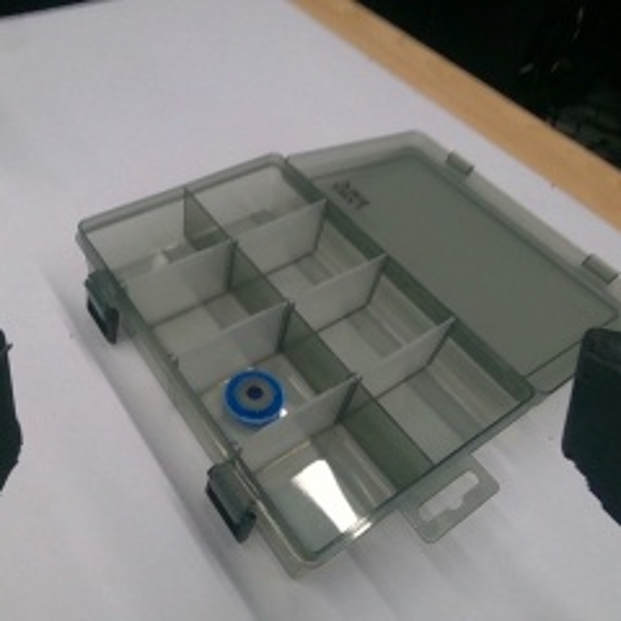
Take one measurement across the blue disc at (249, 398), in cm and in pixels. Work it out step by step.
True size ≈ 2.8 cm
Edge pixels: (226, 398), (283, 398)
Size in pixels = 283 - 226 = 57 px
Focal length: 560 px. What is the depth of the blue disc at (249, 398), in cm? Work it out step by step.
Distance from the camera = focal length * true size / size in pixels = 560 * 2.8 / 57 = 27.5 cm
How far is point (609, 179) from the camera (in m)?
0.440
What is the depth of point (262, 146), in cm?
41.5
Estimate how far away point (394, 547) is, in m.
0.240
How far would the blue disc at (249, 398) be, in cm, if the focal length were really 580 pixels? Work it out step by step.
Distance from the camera = focal length * true size / size in pixels = 580 * 2.8 / 57 = 28.5 cm
